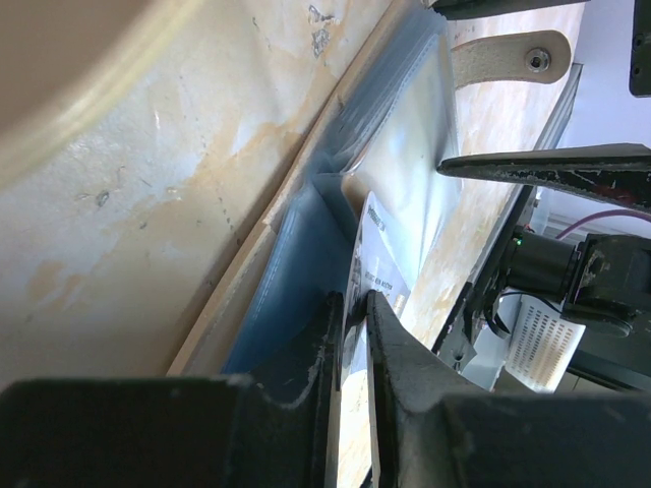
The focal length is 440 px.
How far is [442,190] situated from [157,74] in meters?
0.126

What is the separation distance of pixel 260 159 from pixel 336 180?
2.2 cm

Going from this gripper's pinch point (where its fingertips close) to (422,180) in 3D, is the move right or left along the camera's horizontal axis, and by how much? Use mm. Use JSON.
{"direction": "right", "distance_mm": 25}

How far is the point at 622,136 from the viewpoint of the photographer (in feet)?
1.988

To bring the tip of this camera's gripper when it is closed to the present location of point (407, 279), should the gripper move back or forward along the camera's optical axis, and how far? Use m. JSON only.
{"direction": "forward", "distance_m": 0.025}

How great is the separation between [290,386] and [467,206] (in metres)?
0.243

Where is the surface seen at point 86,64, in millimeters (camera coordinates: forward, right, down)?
(70, -37, -28)

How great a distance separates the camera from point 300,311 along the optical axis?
12.7 cm

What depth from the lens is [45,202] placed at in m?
0.071

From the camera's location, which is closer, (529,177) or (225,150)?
(225,150)

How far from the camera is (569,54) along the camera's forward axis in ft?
0.524

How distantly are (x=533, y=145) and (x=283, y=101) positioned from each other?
0.406 meters

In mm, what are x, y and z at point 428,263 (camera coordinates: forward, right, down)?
(256, 61, 12)

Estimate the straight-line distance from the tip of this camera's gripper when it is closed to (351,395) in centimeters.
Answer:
8.6

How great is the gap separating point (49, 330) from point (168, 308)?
0.081 feet

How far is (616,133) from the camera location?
23.88 inches

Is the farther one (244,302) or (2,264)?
(244,302)

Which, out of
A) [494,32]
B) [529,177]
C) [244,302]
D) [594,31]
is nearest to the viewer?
[244,302]

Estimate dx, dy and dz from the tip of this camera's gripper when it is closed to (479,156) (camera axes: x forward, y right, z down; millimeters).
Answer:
(5, 45, -51)

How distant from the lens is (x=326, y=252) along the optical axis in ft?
0.428

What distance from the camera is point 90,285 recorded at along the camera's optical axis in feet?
0.268

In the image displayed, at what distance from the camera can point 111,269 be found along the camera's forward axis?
0.084 meters

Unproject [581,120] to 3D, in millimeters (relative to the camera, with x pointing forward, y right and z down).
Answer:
(624, 379, -183)

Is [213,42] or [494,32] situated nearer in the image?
[213,42]

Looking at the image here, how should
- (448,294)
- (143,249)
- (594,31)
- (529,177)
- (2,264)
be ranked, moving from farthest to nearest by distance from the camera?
1. (594,31)
2. (448,294)
3. (529,177)
4. (143,249)
5. (2,264)

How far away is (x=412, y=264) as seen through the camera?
175mm
